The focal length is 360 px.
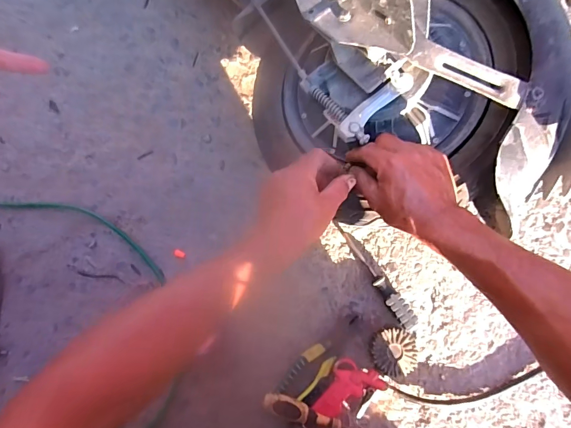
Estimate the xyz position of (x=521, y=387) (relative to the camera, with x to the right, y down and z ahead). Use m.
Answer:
(0.363, 0.266, 0.554)

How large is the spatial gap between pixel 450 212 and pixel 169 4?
2.391 ft

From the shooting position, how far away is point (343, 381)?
1.809 feet

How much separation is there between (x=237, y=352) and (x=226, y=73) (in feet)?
1.735

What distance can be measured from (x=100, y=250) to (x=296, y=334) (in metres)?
0.376

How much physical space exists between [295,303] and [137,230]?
0.312 metres

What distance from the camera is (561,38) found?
392mm

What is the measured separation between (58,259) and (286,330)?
0.423 m

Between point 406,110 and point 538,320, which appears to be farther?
point 406,110

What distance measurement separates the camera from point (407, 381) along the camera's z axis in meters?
0.570

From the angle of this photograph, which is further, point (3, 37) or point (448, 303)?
point (3, 37)

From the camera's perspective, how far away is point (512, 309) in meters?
0.312

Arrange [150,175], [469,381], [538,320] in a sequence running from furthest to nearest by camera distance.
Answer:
[150,175], [469,381], [538,320]

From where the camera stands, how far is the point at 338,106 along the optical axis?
44.0 cm

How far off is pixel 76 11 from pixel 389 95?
735 mm

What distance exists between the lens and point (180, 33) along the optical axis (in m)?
0.751

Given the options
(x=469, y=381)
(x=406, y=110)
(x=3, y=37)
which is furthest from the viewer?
(x=3, y=37)

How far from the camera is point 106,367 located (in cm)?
27.7

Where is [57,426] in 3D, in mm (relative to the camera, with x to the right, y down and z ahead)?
(-157, 146, 248)

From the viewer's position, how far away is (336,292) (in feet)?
2.003

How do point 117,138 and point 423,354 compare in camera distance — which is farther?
point 117,138

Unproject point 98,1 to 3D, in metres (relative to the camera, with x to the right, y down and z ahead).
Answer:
(-0.405, -0.459, 0.781)

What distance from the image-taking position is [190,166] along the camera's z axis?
2.213 feet
